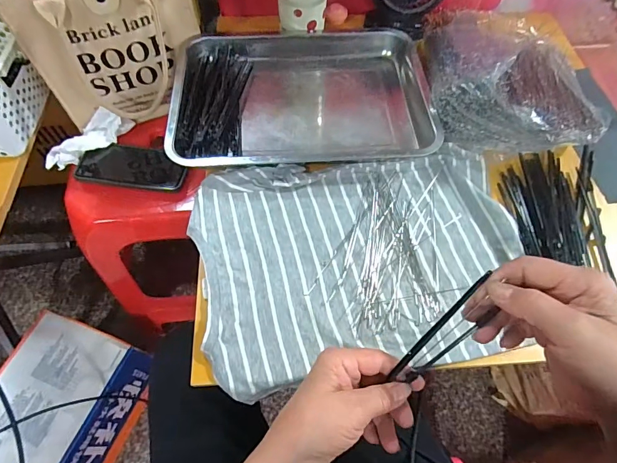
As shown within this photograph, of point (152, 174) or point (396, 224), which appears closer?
point (396, 224)

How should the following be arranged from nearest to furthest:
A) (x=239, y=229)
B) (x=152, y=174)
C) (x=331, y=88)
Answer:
(x=239, y=229) → (x=331, y=88) → (x=152, y=174)

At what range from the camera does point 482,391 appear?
0.89 meters

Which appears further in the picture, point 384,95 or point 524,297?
point 384,95

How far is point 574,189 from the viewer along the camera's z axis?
495 mm

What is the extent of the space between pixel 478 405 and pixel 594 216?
571 mm

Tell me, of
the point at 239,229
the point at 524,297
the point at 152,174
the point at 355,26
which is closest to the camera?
the point at 524,297

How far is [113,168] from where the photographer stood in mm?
691

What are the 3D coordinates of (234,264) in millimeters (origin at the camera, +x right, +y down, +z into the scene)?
(-84, 37, 440)

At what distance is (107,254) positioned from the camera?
64.6cm

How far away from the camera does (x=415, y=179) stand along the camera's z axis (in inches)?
19.72

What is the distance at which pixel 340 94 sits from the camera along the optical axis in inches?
22.79

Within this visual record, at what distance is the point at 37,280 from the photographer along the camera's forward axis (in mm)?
995

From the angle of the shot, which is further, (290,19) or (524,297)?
(290,19)

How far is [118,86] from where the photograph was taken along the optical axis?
1.905 ft

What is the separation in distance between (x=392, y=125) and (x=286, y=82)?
0.576 feet

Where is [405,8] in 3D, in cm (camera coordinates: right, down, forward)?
(15.0, -34.4, 59.5)

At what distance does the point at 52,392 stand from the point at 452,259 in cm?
72.8

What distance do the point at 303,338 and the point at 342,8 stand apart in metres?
0.55

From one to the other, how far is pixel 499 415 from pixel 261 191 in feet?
2.52

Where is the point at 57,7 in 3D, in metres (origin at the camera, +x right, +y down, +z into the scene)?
(-0.298, -0.266, 0.459)

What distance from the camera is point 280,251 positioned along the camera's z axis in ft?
1.47
